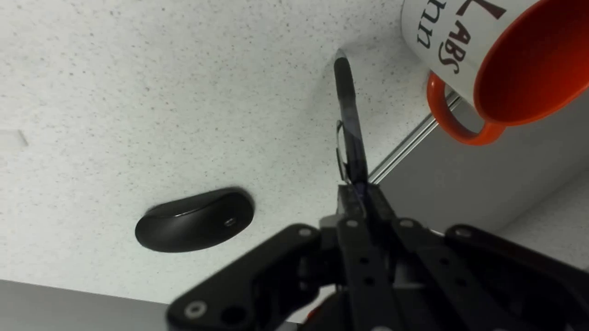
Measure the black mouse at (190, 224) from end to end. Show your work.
Actual size ~ 11.5 cm
Endpoints: (136, 238), (253, 208)
Apparent size = sqrt((253 - 136)**2 + (238 - 208)**2) = 121 px
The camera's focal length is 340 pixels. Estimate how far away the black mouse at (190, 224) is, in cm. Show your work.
Depth = focal length * actual size / apparent size = 340 * 11.5 / 121 = 32.3 cm
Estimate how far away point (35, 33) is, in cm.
21.0
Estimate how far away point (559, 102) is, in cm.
20.6
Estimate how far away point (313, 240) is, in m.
0.117
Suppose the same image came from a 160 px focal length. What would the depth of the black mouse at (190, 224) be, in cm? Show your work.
Depth = focal length * actual size / apparent size = 160 * 11.5 / 121 = 15.2 cm
